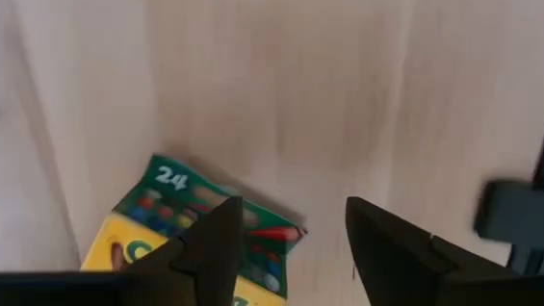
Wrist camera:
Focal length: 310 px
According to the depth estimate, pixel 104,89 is 11 centimetres from the camera.
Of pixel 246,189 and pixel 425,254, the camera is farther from pixel 246,189.
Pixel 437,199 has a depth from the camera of 12 centimetres.
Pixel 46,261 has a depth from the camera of 14 centimetres.
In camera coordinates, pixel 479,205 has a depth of 12 centimetres.
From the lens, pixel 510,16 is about 10 centimetres away.
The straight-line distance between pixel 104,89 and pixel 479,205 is 15 centimetres.
